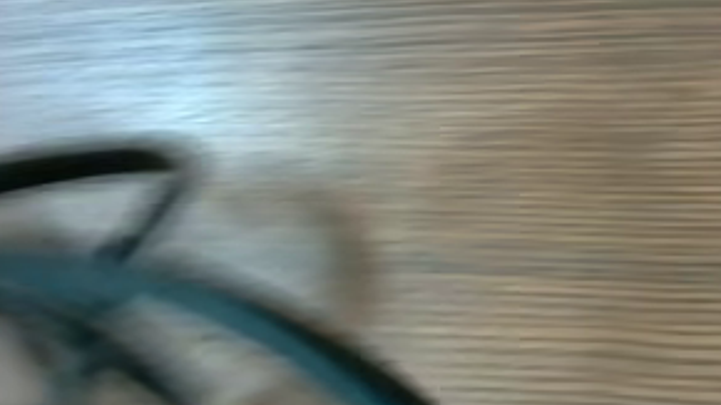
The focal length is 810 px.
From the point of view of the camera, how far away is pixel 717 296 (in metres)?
0.17

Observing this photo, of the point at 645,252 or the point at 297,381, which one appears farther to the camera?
the point at 297,381

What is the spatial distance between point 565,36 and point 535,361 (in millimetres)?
78

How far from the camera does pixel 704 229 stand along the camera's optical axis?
173 mm

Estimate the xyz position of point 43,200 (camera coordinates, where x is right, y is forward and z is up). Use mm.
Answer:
(-86, 242, 0)

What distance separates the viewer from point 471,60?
0.19m

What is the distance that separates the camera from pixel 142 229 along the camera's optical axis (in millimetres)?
231

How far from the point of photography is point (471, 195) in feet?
0.64

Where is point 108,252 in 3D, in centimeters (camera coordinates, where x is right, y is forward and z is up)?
(-6.7, 23.5, -1.4)

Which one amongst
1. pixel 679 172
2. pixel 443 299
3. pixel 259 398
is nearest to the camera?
pixel 679 172

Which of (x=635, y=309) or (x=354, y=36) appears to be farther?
(x=354, y=36)

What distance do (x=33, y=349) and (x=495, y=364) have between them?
13.6 centimetres

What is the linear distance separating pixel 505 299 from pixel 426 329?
0.02m

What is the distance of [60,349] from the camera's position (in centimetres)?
24.4

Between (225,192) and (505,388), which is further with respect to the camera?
(225,192)

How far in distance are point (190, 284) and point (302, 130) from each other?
0.05 metres

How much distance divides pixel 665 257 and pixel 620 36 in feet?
0.17

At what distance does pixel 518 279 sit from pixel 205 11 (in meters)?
0.10

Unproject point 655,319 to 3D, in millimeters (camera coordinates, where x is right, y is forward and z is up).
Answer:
(69, 179, -27)

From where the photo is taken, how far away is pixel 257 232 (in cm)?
21.8

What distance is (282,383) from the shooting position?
0.714 feet

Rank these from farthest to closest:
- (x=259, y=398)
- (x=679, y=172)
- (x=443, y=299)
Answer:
(x=259, y=398), (x=443, y=299), (x=679, y=172)

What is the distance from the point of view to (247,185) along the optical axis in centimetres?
21.8
